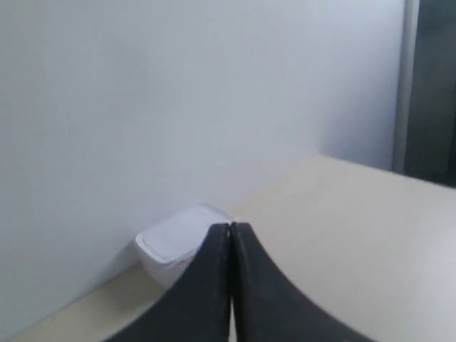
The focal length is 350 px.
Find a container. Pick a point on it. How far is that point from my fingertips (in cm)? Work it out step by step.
Where the fingertips would meet: pixel (231, 248), depth ≈ 12.0 cm
Container: pixel (178, 239), depth ≈ 67.2 cm
Forward = object depth - fingertip depth = 67.2 - 12.0 = 55.2 cm
Right of the fingertips ≈ -9.4 cm
Down from the fingertips ≈ 13.0 cm
Straight-line distance = √(forward² + right² + down²) = √(55.2² + (-9.4)² + 13.0²) = 57.5 cm
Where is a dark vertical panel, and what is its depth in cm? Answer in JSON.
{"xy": [430, 85], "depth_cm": 168.4}
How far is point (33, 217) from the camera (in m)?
0.550
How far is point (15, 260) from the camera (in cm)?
54.8
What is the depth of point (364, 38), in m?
1.108
